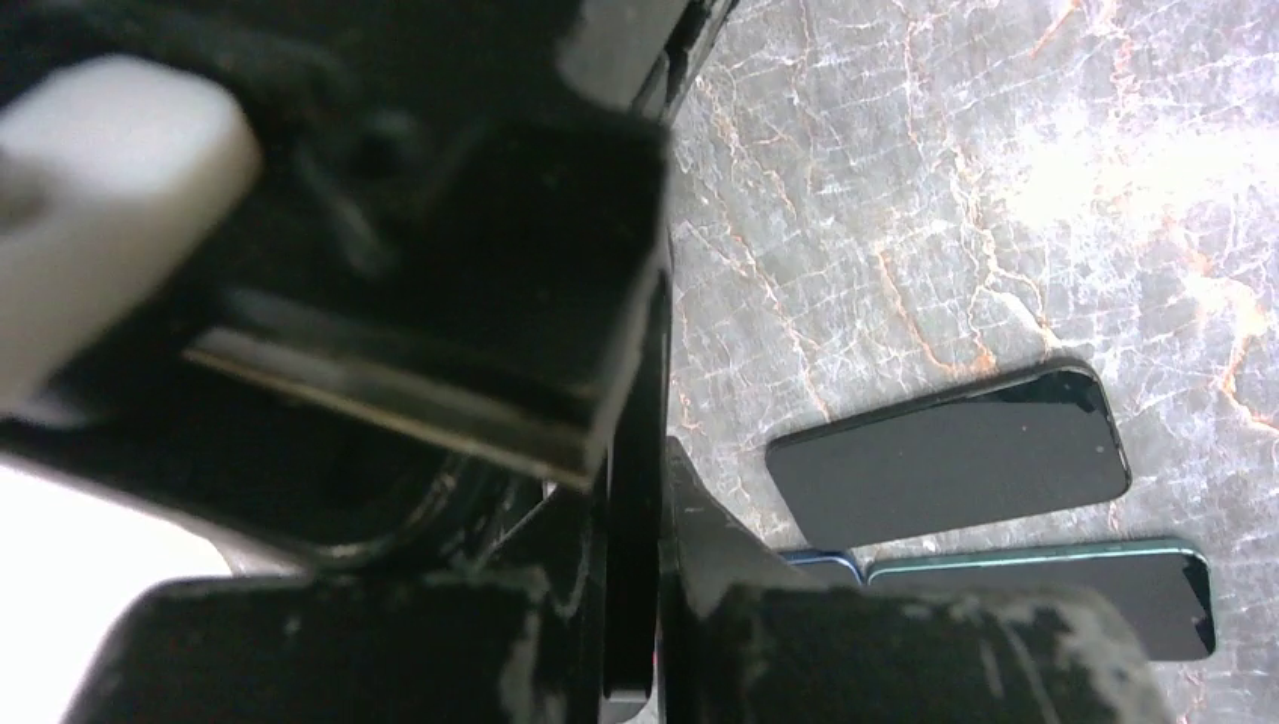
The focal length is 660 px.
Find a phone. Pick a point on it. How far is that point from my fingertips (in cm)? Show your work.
Where the fingertips would meet: pixel (641, 445), depth ≈ 14.9 cm
Phone: pixel (997, 451), depth ≈ 28.5 cm
Forward = object depth − fingertip depth = 28.5 − 14.9 = 13.6 cm
Right of the fingertips ≈ 15.5 cm
Down from the fingertips ≈ 2.0 cm
Total distance = √(forward² + right² + down²) = √(13.6² + 15.5² + 2.0²) = 20.7 cm
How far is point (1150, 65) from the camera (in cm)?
21.4
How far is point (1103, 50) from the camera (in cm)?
21.5
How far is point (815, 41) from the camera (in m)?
0.238
